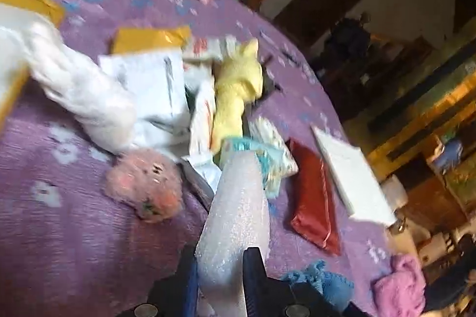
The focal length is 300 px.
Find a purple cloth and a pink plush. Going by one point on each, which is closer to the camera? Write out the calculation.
Purple cloth: pixel (45, 252), depth ≈ 14.4 cm
Pink plush: pixel (145, 180), depth ≈ 19.6 cm
Compare the depths: 14.4 < 19.6
Closer: purple cloth
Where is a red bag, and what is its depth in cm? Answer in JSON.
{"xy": [313, 219], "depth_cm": 31.0}
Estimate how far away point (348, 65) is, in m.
3.02
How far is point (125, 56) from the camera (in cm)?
24.1
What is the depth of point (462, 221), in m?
3.15
